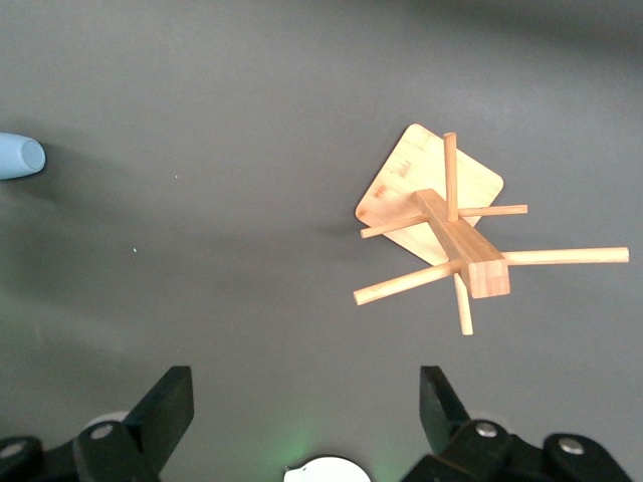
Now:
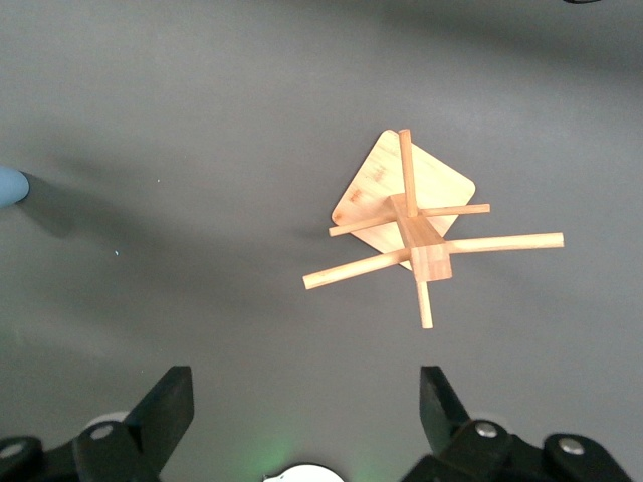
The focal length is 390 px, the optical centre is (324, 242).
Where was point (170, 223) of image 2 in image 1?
[189, 220]
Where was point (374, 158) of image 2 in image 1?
[399, 153]
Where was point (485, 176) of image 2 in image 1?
[515, 171]
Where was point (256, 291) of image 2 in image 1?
[278, 288]
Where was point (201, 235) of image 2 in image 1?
[221, 232]
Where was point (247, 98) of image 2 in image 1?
[268, 91]
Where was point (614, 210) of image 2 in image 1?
out of view
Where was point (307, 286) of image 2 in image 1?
[359, 301]
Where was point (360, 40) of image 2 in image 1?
[386, 30]
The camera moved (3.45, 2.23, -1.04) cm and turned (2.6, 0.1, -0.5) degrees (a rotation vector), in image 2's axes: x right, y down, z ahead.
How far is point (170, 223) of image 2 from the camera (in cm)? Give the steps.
In image 1: (189, 220)
Lens distortion: small
Without the rotation = (189, 220) rotated by (-2.6, -0.1, 0.5) degrees = (189, 237)
Parallax in x = 189 - 170 = 19 px
Pixels from centre = 189 - 324 = -135 px
Depth = (focal length · move right - pixels from centre · move ahead) / parallax = (390 · 3.45 - (-135) · (-1.04)) / 19 = (1345.5 - 140.4) / 19 = 1205.1 / 19 = 63.4 cm
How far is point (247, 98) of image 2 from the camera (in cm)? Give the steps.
In image 1: (268, 91)
Lens distortion: small
Without the rotation = (268, 91) rotated by (-2.6, -0.1, 0.5) degrees = (269, 111)
Parallax in x = 269 - 247 = 22 px
Pixels from centre = 269 - 324 = -55 px
Depth = (focal length · move right - pixels from centre · move ahead) / parallax = (390 · 3.45 - (-55) · (-1.04)) / 22 = (1345.5 - 57.2) / 22 = 1288.3 / 22 = 58.6 cm
